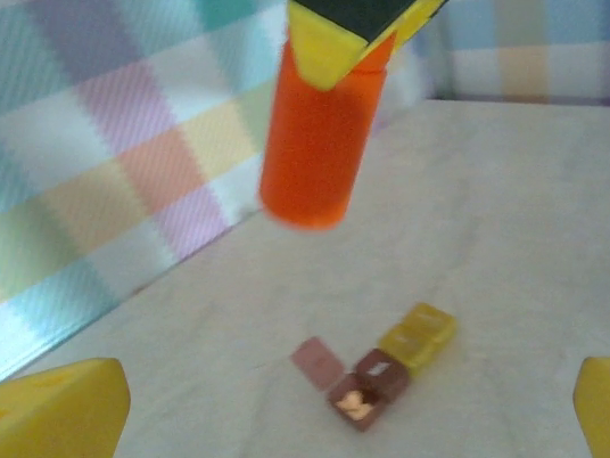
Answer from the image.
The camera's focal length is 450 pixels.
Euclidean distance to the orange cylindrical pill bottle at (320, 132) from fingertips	13.6 cm.
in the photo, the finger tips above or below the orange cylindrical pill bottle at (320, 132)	Below.
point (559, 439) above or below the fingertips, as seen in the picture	Below.
